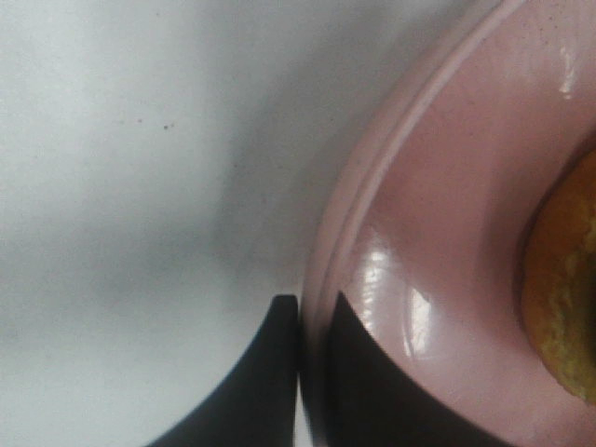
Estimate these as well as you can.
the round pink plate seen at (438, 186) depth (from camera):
5.1 inches
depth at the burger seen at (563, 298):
5.2 inches
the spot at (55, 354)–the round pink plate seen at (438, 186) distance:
4.4 inches
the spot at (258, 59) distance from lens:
4.7 inches
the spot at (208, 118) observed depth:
4.7 inches
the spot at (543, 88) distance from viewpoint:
5.2 inches
